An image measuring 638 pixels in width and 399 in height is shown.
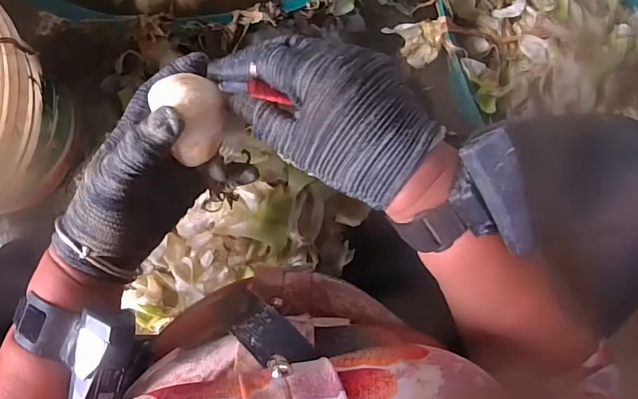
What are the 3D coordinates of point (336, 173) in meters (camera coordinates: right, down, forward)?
(0.010, -0.015, 0.276)

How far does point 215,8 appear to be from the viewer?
0.576 metres

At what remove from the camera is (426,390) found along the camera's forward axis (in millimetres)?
219

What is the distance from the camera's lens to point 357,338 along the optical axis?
0.297 m

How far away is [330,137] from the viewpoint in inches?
10.39

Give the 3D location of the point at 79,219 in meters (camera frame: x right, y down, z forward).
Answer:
(-0.144, 0.011, 0.265)

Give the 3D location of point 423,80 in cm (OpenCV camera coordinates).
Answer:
(17.2, -18.5, 72.9)

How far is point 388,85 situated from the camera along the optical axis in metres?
0.273

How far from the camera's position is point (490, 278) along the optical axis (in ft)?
0.906

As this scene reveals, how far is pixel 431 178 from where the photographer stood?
0.904 ft

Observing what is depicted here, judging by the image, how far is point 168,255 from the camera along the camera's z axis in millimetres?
598

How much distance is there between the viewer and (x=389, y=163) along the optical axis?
0.877 feet
